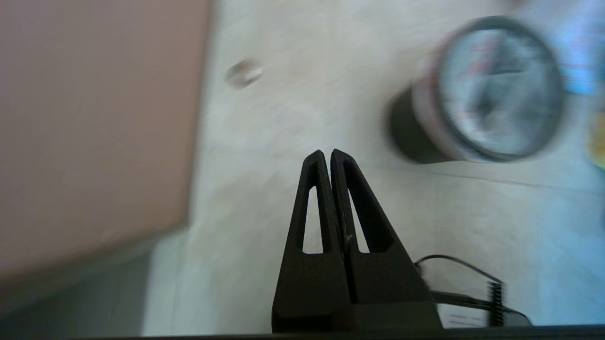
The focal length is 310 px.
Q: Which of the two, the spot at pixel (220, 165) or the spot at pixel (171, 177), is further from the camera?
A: The spot at pixel (220, 165).
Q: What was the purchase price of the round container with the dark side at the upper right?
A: The price of the round container cannot be determined from the photo.
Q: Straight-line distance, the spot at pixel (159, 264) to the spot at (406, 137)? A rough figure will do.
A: 24 inches.
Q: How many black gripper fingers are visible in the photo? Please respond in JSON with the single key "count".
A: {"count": 2}
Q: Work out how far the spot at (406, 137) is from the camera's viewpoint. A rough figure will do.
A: 27 inches.
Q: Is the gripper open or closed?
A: The gripper is closed, or very nearly so, with its fingertips almost touching.
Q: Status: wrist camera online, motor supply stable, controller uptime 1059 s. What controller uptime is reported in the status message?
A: 1059 s
